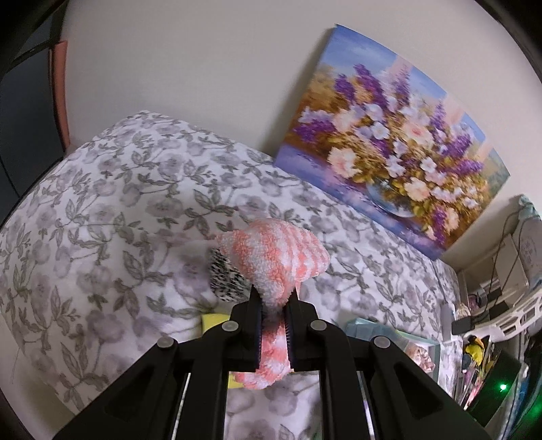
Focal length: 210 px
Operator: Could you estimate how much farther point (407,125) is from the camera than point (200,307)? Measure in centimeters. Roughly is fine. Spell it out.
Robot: six centimetres
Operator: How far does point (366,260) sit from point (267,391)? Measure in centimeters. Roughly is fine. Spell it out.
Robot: thirty-two centimetres
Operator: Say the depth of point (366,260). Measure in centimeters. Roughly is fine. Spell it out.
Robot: forty centimetres
